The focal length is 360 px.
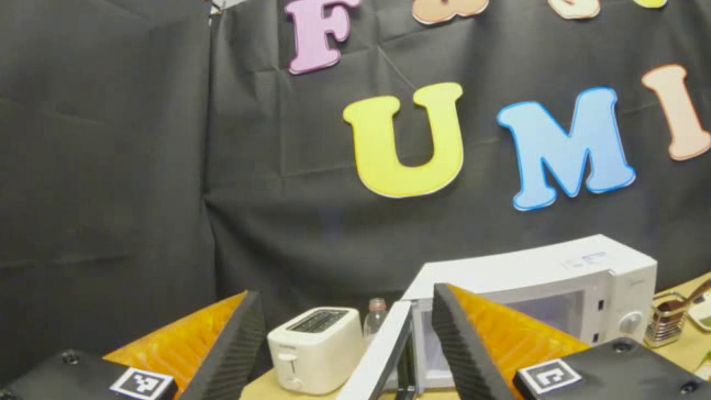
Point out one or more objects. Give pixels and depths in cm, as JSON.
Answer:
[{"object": "microwave oven", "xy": [530, 292], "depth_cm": 49.6}]

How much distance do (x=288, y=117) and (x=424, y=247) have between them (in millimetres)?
620

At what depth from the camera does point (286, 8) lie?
1.14 metres

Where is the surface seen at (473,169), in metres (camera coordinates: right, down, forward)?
(0.315, -0.083, 0.903)

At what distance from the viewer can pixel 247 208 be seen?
3.520 ft

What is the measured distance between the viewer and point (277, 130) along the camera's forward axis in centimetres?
109.7

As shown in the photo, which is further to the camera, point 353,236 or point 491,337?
point 353,236

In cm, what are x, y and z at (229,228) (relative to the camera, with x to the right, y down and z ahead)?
(-40.8, 11.6, 109.7)

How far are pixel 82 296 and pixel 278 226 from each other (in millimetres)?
620

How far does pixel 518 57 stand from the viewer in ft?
2.84

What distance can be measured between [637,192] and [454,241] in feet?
1.80

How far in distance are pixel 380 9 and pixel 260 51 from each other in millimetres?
473

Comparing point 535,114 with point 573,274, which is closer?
point 573,274

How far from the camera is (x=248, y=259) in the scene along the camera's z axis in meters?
1.09

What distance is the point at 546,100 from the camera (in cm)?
83.7

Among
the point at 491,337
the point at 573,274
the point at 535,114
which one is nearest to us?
the point at 491,337

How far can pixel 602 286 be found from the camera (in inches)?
17.98

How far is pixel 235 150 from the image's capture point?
1096 mm
